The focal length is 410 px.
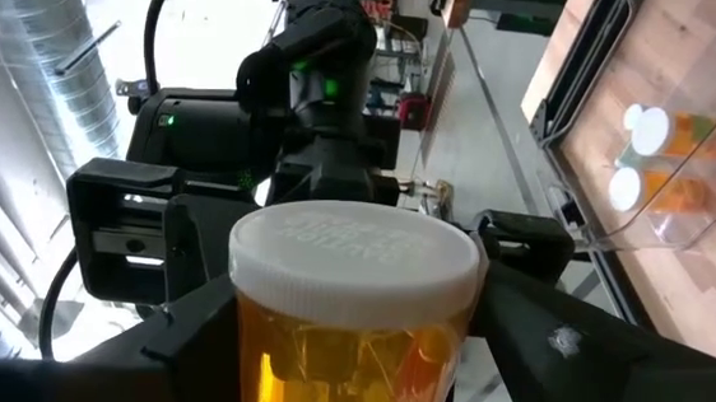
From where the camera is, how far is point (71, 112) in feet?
9.639

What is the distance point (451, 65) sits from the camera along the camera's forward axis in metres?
4.617

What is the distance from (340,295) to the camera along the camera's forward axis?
0.073 metres

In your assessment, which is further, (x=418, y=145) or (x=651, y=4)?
(x=418, y=145)

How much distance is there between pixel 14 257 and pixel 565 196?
361.5 centimetres

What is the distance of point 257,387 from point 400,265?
0.125 ft

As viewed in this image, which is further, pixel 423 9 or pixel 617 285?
pixel 423 9

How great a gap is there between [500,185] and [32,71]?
331.7 centimetres

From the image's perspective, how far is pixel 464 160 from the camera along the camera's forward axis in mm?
3957

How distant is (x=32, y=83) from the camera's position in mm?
2705

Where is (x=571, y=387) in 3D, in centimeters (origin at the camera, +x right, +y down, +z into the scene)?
(3.7, 3.2, 7.1)

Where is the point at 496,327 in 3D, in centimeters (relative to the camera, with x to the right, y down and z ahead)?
(3.2, 2.9, 9.5)

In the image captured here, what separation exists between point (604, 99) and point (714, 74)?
162mm

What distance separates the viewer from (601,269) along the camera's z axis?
52.9 cm

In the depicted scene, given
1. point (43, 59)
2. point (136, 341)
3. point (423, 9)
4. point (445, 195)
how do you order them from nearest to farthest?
point (136, 341)
point (43, 59)
point (445, 195)
point (423, 9)

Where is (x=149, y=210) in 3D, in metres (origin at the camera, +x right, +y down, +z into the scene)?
(-0.086, 0.004, 0.167)

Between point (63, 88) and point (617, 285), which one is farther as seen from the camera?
point (63, 88)

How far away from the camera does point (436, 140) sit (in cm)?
499.7

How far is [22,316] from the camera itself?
2.928 m

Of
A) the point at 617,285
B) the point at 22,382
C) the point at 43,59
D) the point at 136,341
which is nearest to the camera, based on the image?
the point at 22,382

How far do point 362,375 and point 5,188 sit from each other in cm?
371.1

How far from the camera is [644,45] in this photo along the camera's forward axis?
520mm

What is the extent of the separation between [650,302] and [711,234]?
0.104 meters
